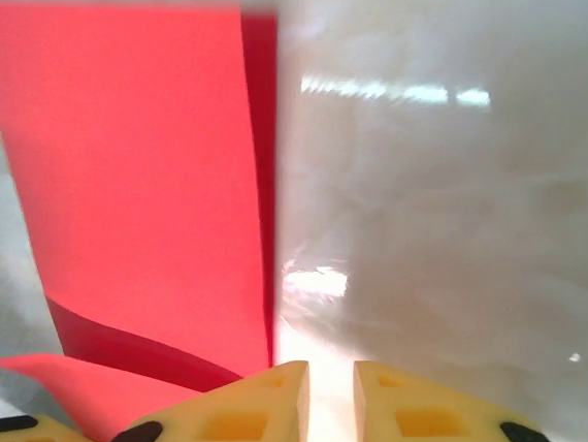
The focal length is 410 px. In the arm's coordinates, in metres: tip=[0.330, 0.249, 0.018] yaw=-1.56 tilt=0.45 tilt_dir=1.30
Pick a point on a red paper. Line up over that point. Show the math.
Red paper: at (127, 131)
Going straight down, the gripper lands at: (347, 358)
Offset right in the image ≈ -0.061 m
Offset up in the image ≈ 0.054 m
Image right, in the arm's axes = (cos(yaw), sin(yaw)) = (cos(-1.56), sin(-1.56)) = (0.011, -1.000)
Image up, in the arm's axes = (-sin(yaw), cos(yaw)) = (1.000, 0.011)
Move = offset right × image right + offset up × image up = -0.061 × (0.011, -1.000) + 0.054 × (1.000, 0.011) = (0.053, 0.062) m
New position = tip + move = (0.330, 0.249) + (0.053, 0.062) = (0.383, 0.311) m
Distance to move = √(0.053² + 0.062²) = 0.082 m
Lined up already (within 0.02 m)? 0.082 ≥ 0.02, so no
